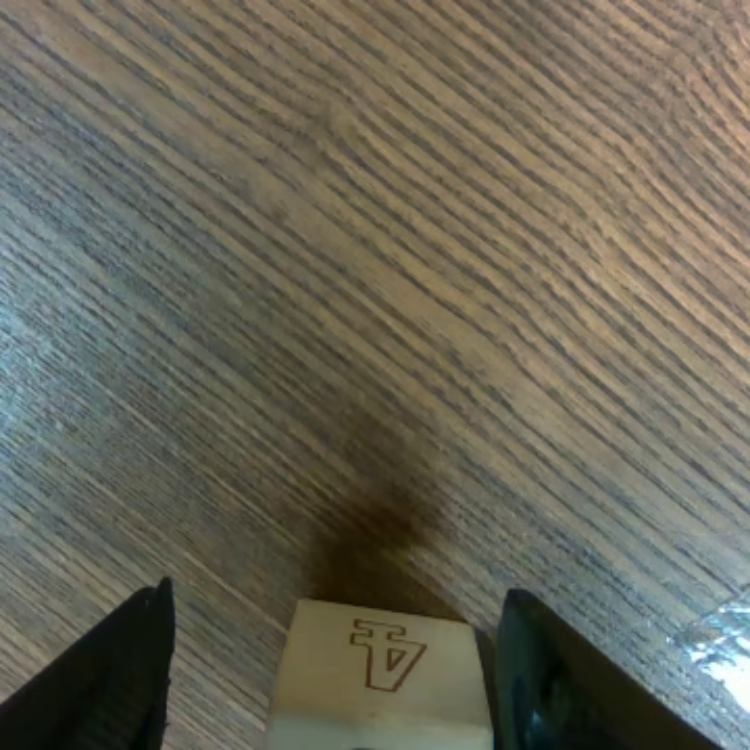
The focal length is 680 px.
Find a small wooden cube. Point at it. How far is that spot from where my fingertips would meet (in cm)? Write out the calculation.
Where the fingertips would meet: pixel (334, 621), depth ≈ 9.5 cm
Small wooden cube: pixel (380, 680), depth ≈ 9.6 cm
Forward = object depth - fingertip depth = 9.6 - 9.5 = 0.1 cm
Right of the fingertips ≈ 0.7 cm
Down from the fingertips ≈ 0.9 cm
Total distance = √(forward² + right² + down²) = √(0.1² + 0.7² + 0.9²) = 1.1 cm
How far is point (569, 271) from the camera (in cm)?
10.6
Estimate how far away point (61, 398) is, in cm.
11.7
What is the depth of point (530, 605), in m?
0.085
